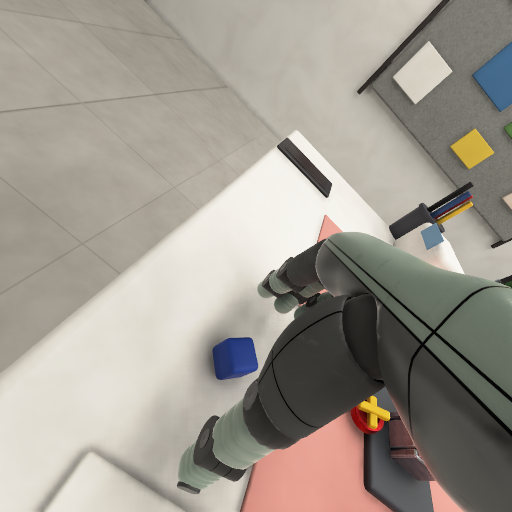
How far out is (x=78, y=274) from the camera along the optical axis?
2.953 feet

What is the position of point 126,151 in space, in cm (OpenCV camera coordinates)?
(-66.0, -53.3, 134.4)

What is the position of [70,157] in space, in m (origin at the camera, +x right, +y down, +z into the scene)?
(-0.789, -0.419, 1.122)

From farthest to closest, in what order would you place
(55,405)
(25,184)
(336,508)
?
(25,184), (336,508), (55,405)

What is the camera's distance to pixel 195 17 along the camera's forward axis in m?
2.485

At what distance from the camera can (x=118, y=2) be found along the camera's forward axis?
2.177 meters

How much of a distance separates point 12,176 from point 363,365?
1276mm

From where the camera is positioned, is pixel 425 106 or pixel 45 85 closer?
pixel 45 85

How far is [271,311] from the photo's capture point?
0.277 meters

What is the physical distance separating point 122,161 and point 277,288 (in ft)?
4.471

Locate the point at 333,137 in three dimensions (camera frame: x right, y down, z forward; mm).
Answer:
(782, -1196, 2661)

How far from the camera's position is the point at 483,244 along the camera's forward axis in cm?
275.4

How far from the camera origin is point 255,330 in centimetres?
25.0

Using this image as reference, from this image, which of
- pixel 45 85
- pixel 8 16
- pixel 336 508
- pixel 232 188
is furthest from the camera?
pixel 8 16

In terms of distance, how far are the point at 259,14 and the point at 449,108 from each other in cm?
181.7

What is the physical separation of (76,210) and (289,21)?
2449mm

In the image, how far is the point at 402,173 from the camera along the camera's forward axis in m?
2.637

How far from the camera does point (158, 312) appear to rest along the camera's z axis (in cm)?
20.0

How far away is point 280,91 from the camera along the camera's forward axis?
2591 mm

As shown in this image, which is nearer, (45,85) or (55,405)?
(55,405)

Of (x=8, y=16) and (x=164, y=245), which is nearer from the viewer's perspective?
(x=164, y=245)

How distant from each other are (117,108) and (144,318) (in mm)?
1699

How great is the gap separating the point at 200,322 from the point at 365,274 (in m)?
0.156
